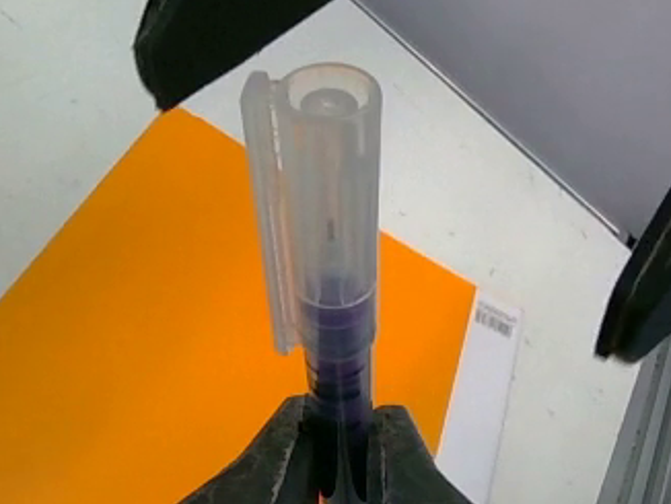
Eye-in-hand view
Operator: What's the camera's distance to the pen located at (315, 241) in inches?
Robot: 3.8 inches
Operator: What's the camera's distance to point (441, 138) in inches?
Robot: 23.9 inches
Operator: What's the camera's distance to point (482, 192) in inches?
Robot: 23.3 inches
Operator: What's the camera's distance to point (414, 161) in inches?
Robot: 22.6 inches
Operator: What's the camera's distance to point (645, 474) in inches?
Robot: 19.6 inches
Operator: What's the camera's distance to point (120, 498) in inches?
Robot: 12.7 inches
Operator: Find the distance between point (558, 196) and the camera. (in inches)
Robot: 25.4 inches
